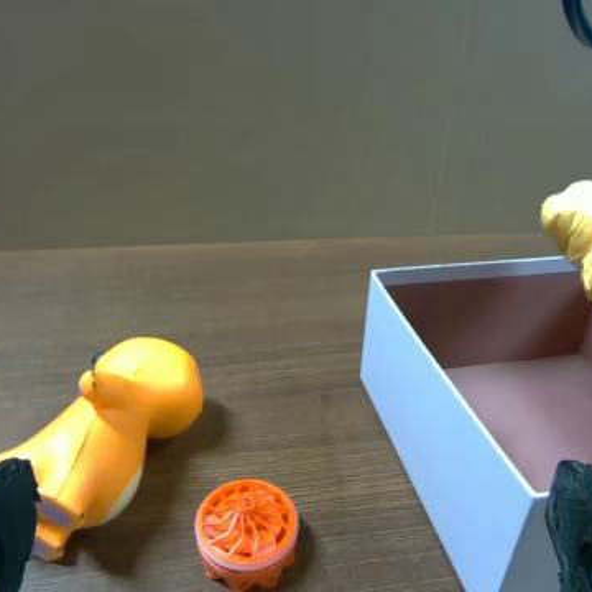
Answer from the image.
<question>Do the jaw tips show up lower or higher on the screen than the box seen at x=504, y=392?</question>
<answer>Lower.</answer>
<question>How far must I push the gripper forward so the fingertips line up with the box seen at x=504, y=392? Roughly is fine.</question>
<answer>254 millimeters.</answer>
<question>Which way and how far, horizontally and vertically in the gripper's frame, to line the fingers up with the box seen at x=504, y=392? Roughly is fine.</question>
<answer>Right 154 millimeters, down 165 millimeters.</answer>
